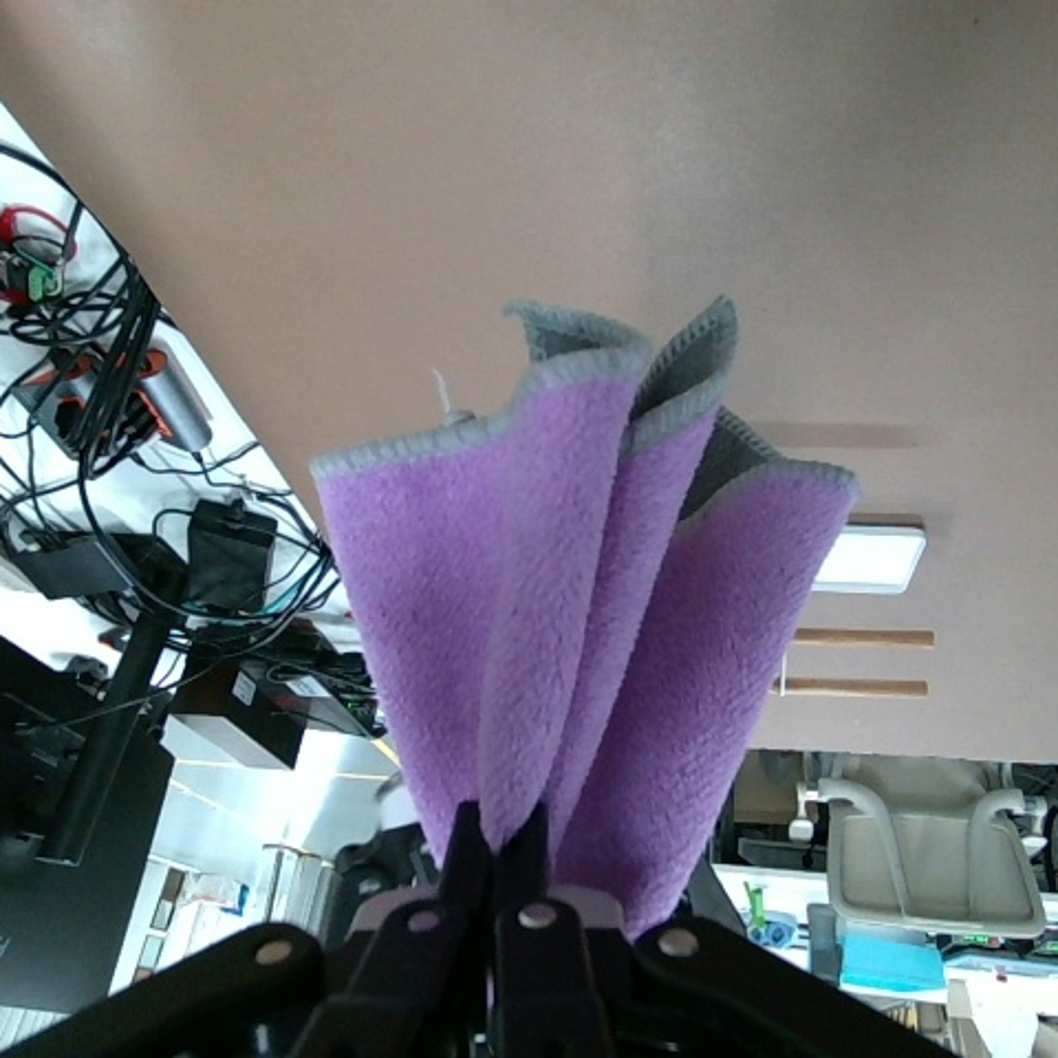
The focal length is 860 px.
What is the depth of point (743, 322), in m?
0.568
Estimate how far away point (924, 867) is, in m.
1.920
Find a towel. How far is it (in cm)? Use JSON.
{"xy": [578, 567], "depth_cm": 13.9}
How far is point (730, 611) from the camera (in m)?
0.161
